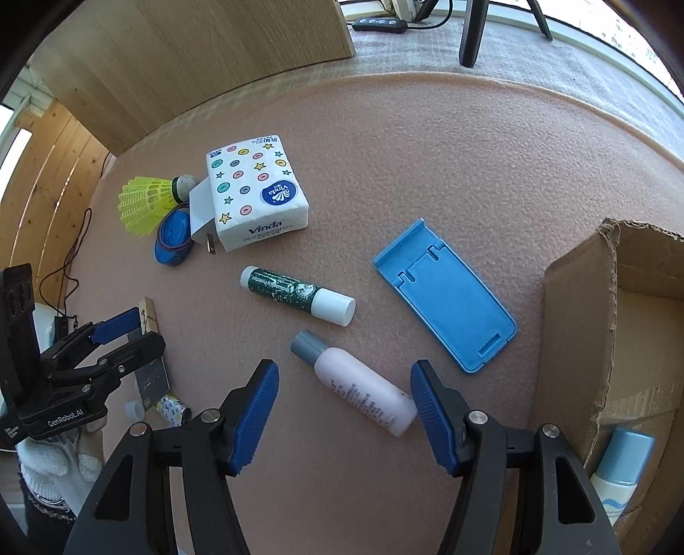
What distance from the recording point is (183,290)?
0.619 ft

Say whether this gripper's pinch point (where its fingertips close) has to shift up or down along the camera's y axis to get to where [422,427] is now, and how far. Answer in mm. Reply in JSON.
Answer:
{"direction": "down", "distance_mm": 32}

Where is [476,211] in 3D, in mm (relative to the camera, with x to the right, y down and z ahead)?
(75, -47, 129)

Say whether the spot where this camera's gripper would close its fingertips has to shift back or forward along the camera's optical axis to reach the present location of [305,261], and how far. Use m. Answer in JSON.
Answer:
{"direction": "forward", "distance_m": 0.027}

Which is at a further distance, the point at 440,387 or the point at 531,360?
the point at 531,360

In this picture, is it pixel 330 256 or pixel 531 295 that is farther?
pixel 330 256

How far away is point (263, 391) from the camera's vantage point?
0.093 metres

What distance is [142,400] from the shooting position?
0.570 feet

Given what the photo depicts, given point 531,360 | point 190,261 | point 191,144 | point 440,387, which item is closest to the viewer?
point 440,387

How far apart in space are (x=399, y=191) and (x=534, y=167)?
94mm

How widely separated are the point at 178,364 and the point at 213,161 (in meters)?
0.157

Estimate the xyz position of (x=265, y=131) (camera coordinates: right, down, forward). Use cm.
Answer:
(-6.9, -14.6, 19.3)

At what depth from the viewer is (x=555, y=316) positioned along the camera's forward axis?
93 mm

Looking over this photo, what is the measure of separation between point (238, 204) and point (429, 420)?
0.139 m

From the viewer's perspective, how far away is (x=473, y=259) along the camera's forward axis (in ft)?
0.416

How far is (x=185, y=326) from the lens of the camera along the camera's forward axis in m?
0.182

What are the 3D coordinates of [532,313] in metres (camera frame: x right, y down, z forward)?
(0.099, 0.009, 0.112)

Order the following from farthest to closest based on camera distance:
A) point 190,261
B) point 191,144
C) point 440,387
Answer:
1. point 191,144
2. point 190,261
3. point 440,387

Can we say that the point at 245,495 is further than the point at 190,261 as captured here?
No

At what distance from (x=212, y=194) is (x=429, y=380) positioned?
0.150 m

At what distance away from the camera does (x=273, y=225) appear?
0.142m

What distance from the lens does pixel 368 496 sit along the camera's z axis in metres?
0.121

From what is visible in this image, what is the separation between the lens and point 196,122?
0.811 ft

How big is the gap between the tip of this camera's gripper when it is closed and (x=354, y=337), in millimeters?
18

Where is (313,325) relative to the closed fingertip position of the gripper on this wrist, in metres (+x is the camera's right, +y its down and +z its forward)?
(-0.018, -0.020, 0.019)

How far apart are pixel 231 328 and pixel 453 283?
14.0cm

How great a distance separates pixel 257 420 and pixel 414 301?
9.1 cm
